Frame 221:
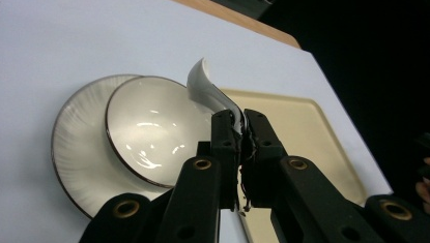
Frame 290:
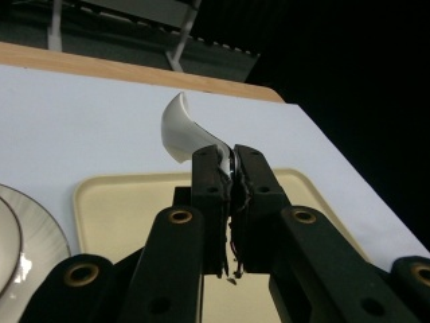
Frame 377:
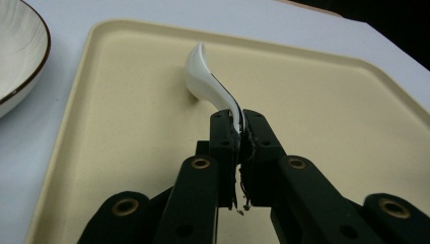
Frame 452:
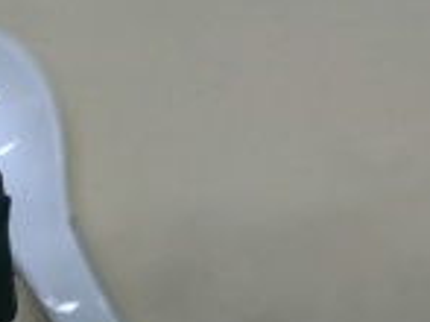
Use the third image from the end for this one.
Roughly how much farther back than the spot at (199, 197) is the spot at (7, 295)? about 5.0 inches
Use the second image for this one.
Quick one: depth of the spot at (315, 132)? about 27.2 inches
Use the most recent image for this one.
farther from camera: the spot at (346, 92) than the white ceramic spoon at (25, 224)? yes
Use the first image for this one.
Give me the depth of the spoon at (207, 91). about 5.7 inches
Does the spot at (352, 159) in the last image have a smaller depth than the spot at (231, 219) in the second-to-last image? no
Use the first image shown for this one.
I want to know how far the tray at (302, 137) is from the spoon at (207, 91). about 15.2 inches
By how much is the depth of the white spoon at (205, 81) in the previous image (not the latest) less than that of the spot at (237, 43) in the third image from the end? 106.6 inches
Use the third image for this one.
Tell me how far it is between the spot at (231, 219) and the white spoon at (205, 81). about 3.4 inches
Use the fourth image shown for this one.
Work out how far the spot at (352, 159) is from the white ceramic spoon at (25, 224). about 4.2 inches
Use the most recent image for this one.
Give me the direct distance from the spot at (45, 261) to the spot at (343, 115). about 4.5 inches
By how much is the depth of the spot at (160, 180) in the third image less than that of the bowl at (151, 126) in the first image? 4.0 inches
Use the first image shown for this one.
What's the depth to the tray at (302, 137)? about 18.8 inches
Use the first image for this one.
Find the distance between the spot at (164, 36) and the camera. about 15.0 inches
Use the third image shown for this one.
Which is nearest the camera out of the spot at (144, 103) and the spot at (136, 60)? the spot at (144, 103)
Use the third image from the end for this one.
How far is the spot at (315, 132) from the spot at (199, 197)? about 26.0 inches
